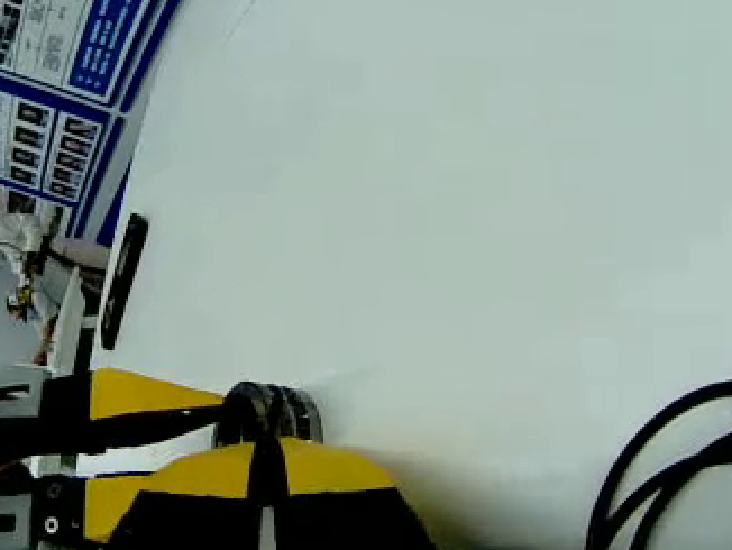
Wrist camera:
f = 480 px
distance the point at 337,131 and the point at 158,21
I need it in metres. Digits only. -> 2.343
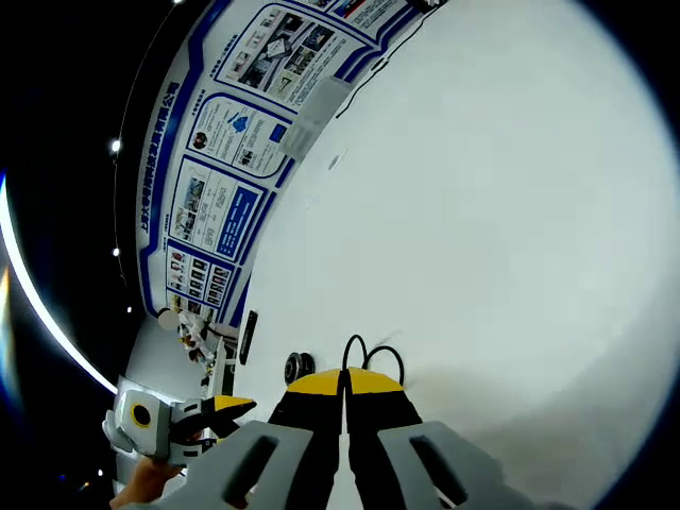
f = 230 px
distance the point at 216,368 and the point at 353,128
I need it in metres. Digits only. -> 2.030
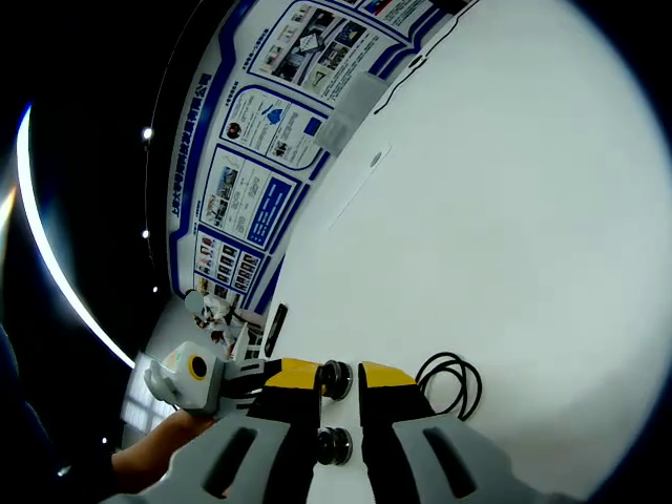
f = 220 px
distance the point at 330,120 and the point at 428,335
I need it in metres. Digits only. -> 1.035
